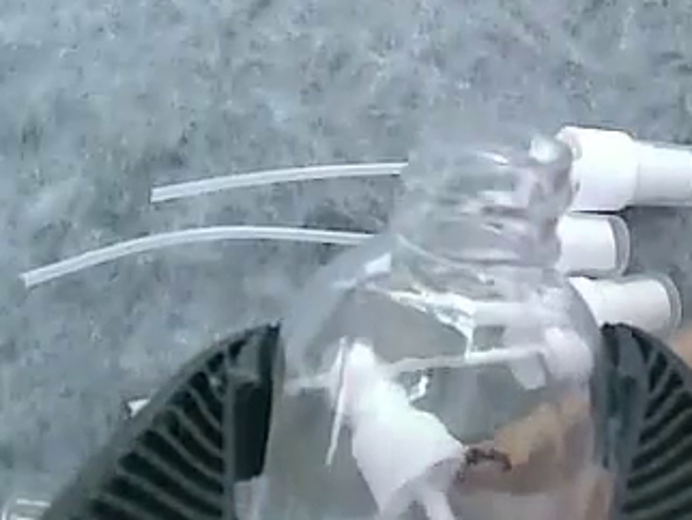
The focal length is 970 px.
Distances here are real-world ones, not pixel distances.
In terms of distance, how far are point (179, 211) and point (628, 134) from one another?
127 millimetres

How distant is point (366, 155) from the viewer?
0.260 m

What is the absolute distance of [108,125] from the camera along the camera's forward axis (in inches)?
10.01

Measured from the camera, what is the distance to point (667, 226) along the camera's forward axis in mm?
266

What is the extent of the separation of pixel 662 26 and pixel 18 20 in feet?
0.590

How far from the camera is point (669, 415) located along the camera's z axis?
0.109m

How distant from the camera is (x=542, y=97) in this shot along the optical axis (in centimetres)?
27.1

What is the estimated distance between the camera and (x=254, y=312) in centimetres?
24.7

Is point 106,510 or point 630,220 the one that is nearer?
point 106,510

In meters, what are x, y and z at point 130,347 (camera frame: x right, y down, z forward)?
(-0.051, 0.020, 0.243)

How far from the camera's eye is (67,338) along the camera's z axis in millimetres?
241

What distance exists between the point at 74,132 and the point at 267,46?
0.177 feet

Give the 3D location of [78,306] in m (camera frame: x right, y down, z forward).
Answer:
(-0.063, 0.011, 0.243)

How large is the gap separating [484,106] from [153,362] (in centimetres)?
11.0

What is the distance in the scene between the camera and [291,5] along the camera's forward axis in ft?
0.880

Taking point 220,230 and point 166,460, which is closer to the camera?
point 166,460

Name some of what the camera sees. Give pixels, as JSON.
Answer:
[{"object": "clear bottle", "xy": [426, 394]}]
